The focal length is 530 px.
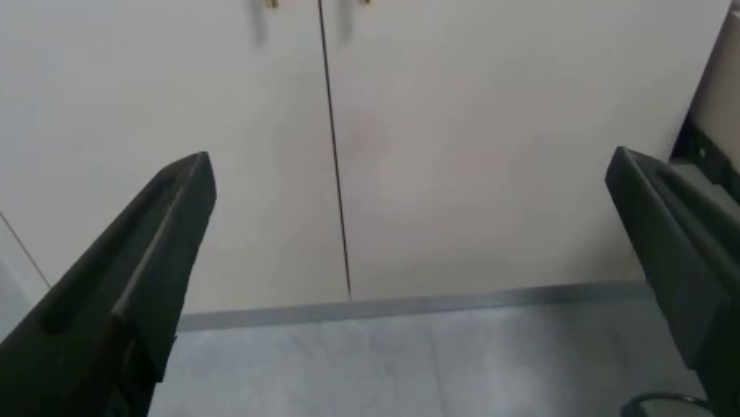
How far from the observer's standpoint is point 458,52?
0.533 meters

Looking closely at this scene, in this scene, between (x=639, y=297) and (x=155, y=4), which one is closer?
(x=155, y=4)

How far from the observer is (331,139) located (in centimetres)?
59.1

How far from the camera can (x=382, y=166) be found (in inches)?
24.51

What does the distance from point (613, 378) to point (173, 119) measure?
2.333 feet

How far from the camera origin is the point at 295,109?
1.842 feet

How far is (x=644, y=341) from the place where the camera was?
840 millimetres

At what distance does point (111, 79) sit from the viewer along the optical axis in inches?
20.44

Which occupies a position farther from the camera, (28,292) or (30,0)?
(28,292)

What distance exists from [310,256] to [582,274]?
0.403 metres

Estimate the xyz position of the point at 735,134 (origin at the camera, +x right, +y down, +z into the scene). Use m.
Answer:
(0.394, -0.080, 0.562)

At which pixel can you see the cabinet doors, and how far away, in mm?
(328, 87), 549 mm

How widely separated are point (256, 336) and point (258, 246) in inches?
9.24

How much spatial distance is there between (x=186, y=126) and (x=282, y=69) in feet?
0.404

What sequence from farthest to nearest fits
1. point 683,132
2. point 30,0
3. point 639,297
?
point 639,297
point 683,132
point 30,0

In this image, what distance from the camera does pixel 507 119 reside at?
593 mm

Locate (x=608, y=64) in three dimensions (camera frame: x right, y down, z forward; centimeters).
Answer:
(25.4, -15.3, 55.7)

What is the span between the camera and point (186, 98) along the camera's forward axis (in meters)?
0.541
